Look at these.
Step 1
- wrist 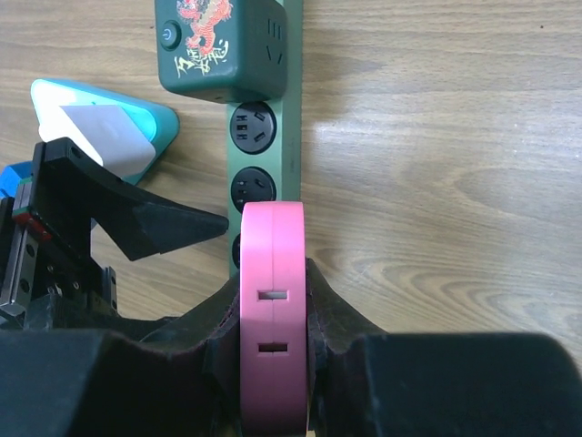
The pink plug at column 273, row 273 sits 9 centimetres from the camera.
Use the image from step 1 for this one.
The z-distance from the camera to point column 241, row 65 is 18 centimetres.
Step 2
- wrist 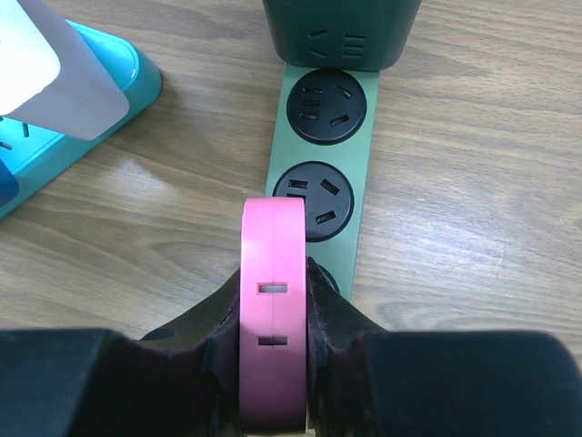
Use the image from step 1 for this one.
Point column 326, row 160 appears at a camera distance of 26 centimetres.
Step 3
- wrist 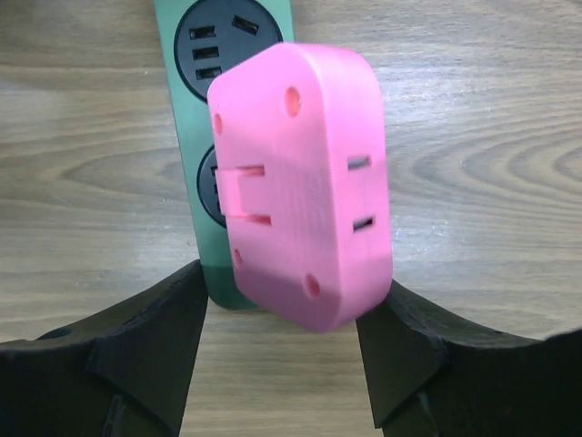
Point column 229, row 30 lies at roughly 12 centimetres from the camera.
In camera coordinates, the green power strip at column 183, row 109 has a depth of 12 centimetres.
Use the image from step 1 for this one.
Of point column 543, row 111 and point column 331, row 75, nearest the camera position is point column 543, row 111.
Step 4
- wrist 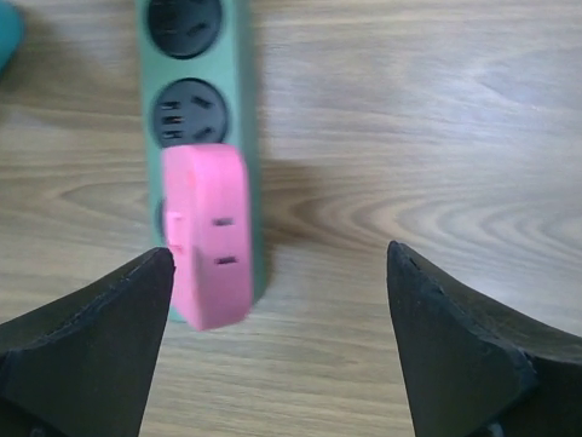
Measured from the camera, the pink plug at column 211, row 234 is 16 centimetres away.
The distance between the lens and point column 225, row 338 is 25 centimetres.
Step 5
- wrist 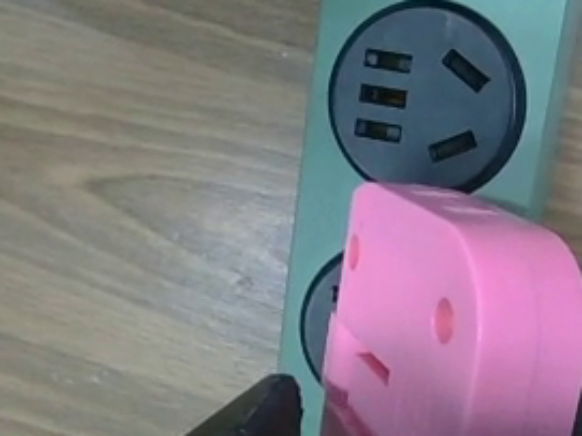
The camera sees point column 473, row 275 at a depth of 10 centimetres.
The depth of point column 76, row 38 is 21 centimetres.
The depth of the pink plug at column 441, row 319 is 11 centimetres.
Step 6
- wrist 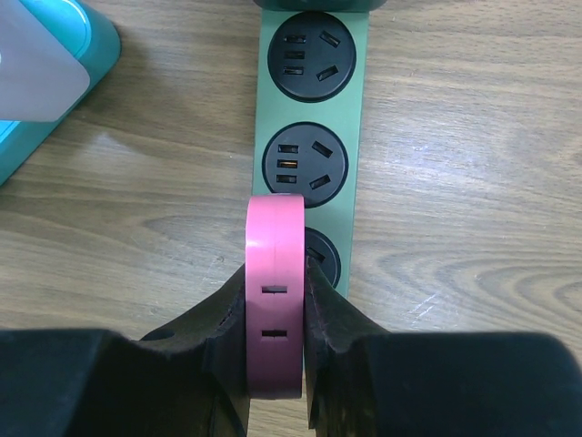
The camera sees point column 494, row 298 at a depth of 18 centimetres.
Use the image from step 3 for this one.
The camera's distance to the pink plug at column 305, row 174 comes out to 7 centimetres.
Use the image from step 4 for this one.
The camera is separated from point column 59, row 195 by 26 centimetres.
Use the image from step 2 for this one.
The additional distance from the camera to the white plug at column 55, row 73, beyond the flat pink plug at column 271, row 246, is 2 centimetres.
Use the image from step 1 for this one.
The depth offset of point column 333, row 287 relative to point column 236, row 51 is 9 centimetres.
